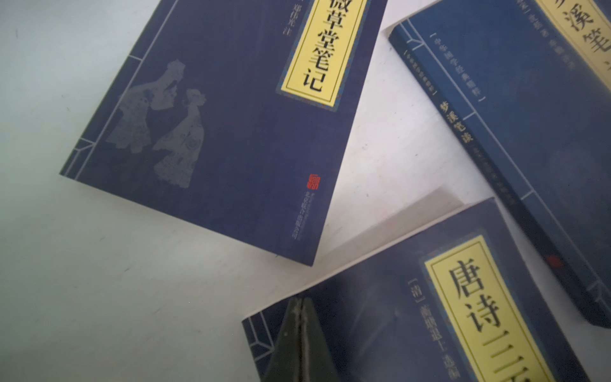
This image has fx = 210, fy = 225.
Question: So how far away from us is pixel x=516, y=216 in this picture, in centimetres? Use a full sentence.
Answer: From where the picture was taken, pixel x=516, y=216 is about 11.2 cm away.

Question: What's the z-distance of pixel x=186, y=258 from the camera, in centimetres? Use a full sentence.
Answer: Relative to the camera, pixel x=186, y=258 sits at a depth of 10.3 cm.

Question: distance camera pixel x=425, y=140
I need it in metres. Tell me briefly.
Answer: The range from the camera to pixel x=425, y=140 is 0.119 m.

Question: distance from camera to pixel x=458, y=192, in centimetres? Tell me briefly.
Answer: The distance from the camera to pixel x=458, y=192 is 11.5 cm.

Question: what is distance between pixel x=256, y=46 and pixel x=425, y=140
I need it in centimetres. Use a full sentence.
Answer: A straight line from pixel x=256, y=46 to pixel x=425, y=140 would be 10.6 cm long.

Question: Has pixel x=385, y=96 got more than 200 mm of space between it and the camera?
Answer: no

